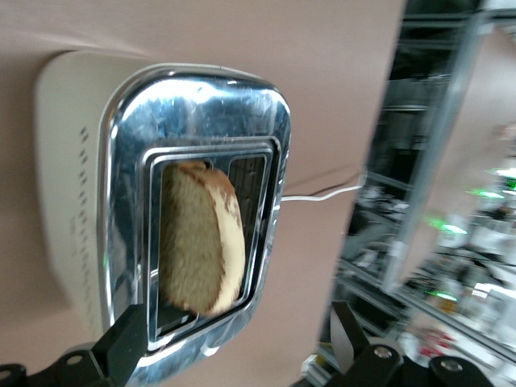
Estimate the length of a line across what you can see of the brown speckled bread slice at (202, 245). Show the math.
True size ≈ 10.9 cm
Edge pixels: (202, 161), (202, 315)
Apparent size = 315 - 161 = 154 px
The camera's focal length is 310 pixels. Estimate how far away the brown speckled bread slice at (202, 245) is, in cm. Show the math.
Distance from the camera = focal length × true size / apparent size = 310 × 10.9 / 154 = 21.9 cm
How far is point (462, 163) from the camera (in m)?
1.617
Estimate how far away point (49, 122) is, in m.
0.240
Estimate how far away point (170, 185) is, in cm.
20.4
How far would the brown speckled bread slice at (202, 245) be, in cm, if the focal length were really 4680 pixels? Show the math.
Distance from the camera = focal length × true size / apparent size = 4680 × 10.9 / 154 = 331.2 cm
